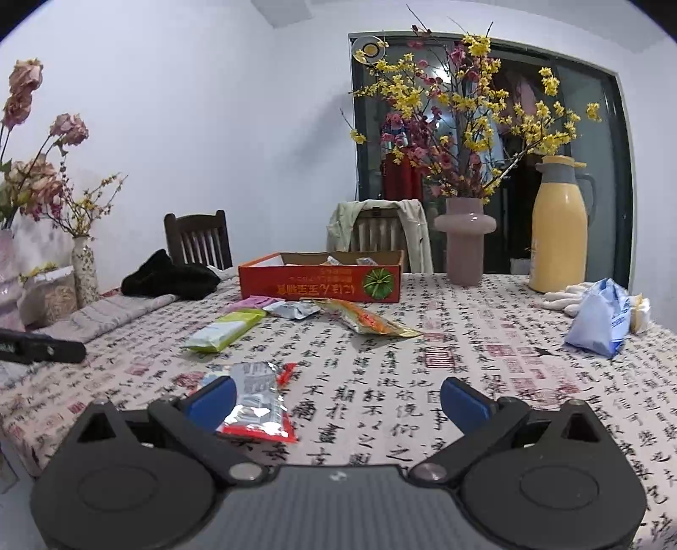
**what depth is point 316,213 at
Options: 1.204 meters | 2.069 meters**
2.069 meters

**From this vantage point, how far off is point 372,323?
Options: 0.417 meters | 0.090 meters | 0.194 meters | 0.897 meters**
0.417 meters

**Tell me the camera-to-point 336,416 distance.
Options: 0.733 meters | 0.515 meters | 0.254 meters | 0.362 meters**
0.254 meters

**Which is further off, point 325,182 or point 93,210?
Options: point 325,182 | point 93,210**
point 325,182

